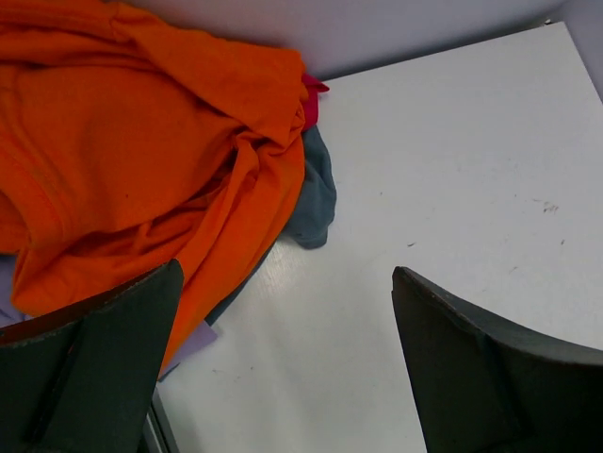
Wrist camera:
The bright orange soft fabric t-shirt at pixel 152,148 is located 155 millimeters from the end effector's fingertips.
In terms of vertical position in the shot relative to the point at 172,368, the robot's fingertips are further up.
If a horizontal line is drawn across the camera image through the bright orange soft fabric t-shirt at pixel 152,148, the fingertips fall below it.
